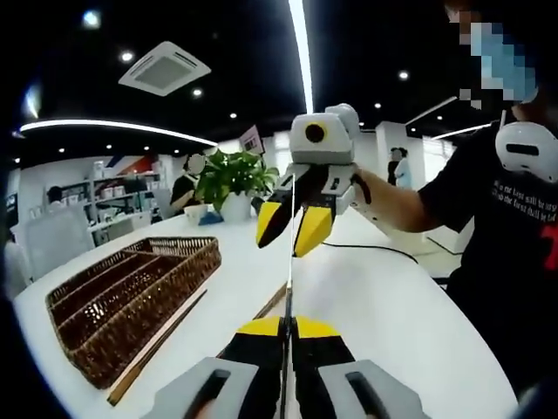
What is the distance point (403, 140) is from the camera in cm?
361.2

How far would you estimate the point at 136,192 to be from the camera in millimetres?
2720

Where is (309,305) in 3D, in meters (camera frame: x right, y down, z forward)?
(0.025, 0.100, 0.215)

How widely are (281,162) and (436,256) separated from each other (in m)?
4.196

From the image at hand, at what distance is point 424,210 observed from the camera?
1.054 feet

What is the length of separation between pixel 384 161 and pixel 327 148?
463.3 cm

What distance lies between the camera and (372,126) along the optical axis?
4.104 metres

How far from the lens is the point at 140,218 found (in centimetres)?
218.1

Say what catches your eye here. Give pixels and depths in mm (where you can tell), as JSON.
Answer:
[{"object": "potted plant", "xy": [231, 179], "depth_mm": 674}, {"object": "knife", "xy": [289, 290]}, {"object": "woven storage basket", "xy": [131, 297]}, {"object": "white table", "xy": [384, 297], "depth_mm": 208}]

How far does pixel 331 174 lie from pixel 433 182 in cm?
30.0

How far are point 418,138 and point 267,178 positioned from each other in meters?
4.980

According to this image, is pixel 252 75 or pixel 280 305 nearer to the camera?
pixel 280 305

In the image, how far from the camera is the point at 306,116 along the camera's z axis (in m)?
0.186

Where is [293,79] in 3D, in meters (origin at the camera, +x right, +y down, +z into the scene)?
(0.075, -2.508, 2.415)

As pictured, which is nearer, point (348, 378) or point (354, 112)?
point (348, 378)

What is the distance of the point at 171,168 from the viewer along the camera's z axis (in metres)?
4.643

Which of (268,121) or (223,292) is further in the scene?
(268,121)

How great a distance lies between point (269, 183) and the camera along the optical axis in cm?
83.2
